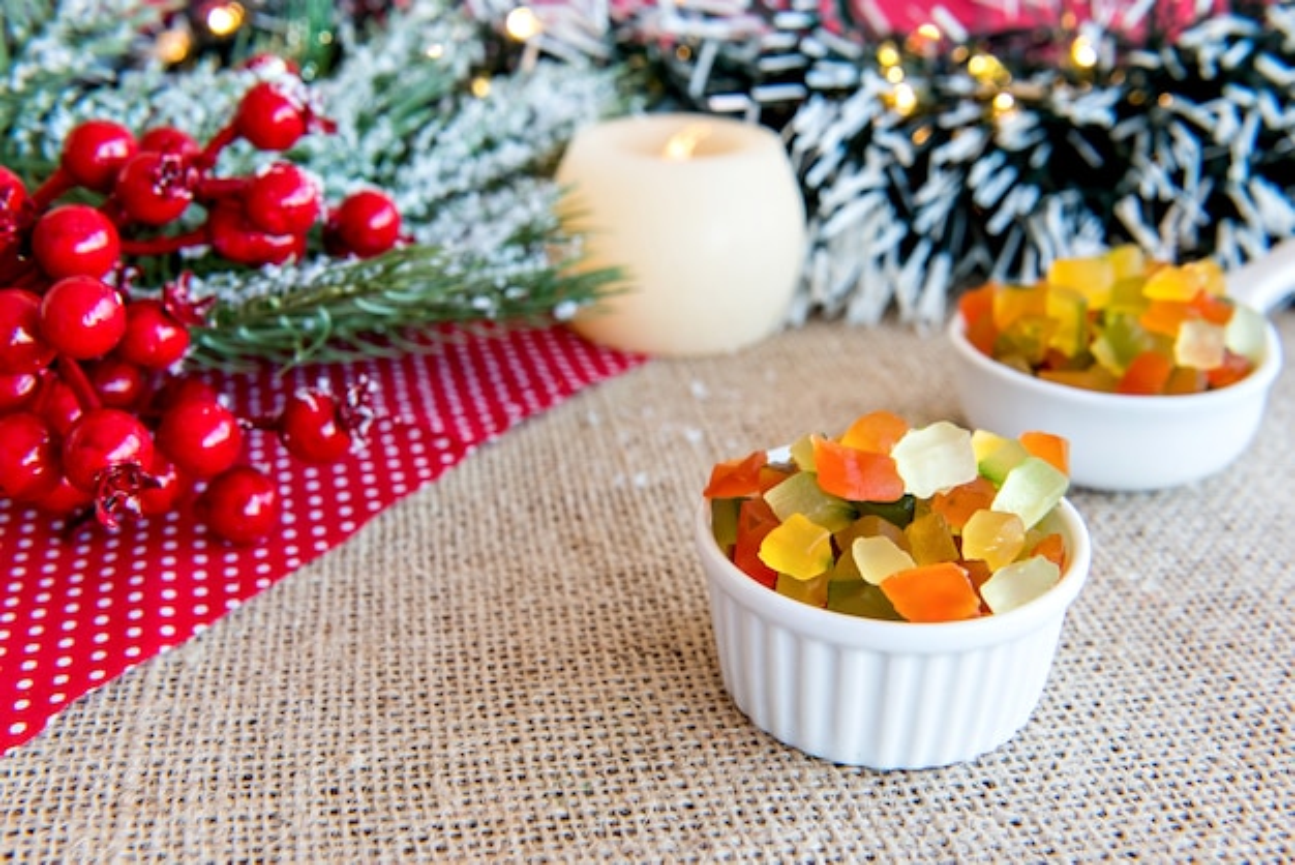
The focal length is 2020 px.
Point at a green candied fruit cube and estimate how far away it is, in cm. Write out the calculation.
Position in the image: (809, 501)
Edge pixels: (768, 489), (853, 518)
Apparent size = sqrt((853 - 768)^2 + (518 - 489)^2) = 90 px
Physical size ≈ 1.8 cm
Distance = focal length * physical size / apparent size = 2020 * 1.8 / 90 = 40.4 cm
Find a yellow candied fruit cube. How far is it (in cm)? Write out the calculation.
Position in the image: (797, 547)
Edge pixels: (760, 545), (830, 551)
Apparent size = sqrt((830 - 760)^2 + (551 - 545)^2) = 70 px
Physical size ≈ 1.3 cm
Distance = focal length * physical size / apparent size = 2020 * 1.3 / 70 = 37.5 cm
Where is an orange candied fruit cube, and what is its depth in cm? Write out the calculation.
Position in the image: (934, 592)
Edge pixels: (882, 588), (979, 597)
Apparent size = sqrt((979 - 882)^2 + (597 - 588)^2) = 97 px
Physical size ≈ 1.8 cm
Distance = focal length * physical size / apparent size = 2020 * 1.8 / 97 = 37.5 cm
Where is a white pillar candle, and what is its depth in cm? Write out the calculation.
Position in the image: (685, 230)
Edge pixels: (621, 118), (747, 344)
Apparent size = sqrt((747 - 621)^2 + (344 - 118)^2) = 259 px
Physical size ≈ 7.5 cm
Distance = focal length * physical size / apparent size = 2020 * 7.5 / 259 = 58.5 cm
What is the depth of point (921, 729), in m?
0.392
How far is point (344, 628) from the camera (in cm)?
44.6
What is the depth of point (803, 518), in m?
0.389
